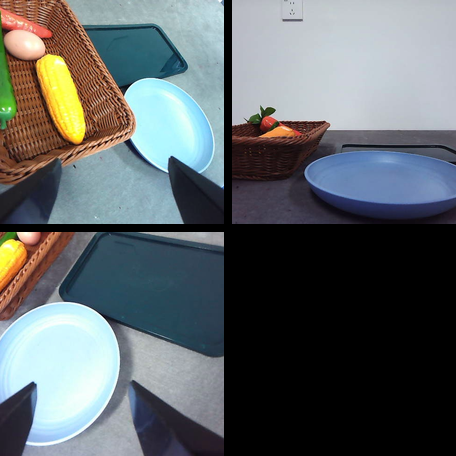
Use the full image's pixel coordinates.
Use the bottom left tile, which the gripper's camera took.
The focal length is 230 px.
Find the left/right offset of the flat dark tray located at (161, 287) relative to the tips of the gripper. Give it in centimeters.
Right by 11.5 centimeters

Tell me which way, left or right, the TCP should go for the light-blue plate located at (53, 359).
Left

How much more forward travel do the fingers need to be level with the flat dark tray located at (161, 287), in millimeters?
236 millimeters

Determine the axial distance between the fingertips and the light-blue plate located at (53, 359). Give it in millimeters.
203 millimeters

